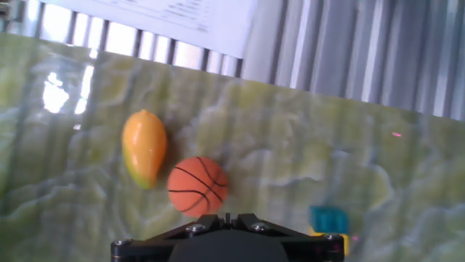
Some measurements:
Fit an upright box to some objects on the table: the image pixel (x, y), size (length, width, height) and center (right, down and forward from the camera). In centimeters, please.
1. yellow toy mango: [144, 136], [8.1, 4.5, 3.2], [-9.2, 2.1, 35.7] cm

